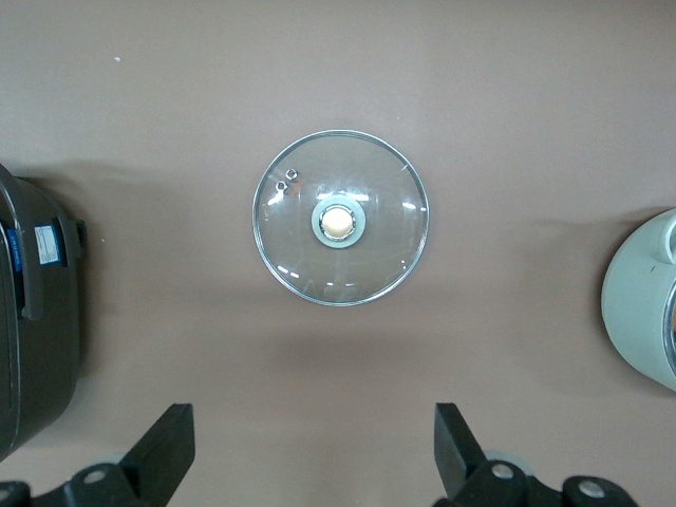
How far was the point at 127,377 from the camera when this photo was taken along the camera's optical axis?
0.60m

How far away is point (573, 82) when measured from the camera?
53.1 cm

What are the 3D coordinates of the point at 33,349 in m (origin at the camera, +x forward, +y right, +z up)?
(0.458, -0.348, -0.103)

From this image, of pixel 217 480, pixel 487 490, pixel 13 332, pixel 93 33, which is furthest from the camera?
pixel 217 480

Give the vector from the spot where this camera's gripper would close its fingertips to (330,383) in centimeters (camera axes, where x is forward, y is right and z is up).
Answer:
(43.1, -0.6, -12.1)

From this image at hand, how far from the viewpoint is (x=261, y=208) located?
0.56m

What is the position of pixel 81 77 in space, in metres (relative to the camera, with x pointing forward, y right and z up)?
(0.544, -0.348, 0.242)

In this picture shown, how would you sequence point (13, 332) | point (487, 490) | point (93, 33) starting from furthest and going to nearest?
point (93, 33), point (13, 332), point (487, 490)

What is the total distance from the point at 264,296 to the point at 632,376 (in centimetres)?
54.0

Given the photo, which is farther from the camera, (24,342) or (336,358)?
(336,358)

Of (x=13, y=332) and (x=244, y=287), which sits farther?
(x=244, y=287)

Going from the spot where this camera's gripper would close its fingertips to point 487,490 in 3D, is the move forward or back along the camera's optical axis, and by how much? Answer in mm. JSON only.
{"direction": "back", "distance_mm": 67}

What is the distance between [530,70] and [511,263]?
0.26m

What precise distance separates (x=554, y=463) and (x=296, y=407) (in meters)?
0.39

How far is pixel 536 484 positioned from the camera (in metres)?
0.10

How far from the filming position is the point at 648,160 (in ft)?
1.78

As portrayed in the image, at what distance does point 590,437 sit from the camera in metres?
0.60

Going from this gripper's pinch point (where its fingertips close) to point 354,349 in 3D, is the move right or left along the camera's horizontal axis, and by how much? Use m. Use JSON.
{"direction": "right", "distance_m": 0.029}

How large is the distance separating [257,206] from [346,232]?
0.14 metres

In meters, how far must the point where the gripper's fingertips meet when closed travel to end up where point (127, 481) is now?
0.08

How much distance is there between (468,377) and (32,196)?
0.61m

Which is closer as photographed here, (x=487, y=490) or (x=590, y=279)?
(x=487, y=490)

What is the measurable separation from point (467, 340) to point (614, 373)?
219 mm

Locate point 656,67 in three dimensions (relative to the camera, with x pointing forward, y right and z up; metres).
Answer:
(0.527, 0.408, 0.247)

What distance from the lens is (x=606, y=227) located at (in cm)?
55.6

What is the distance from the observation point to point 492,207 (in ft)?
1.82

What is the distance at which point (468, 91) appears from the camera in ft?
1.76
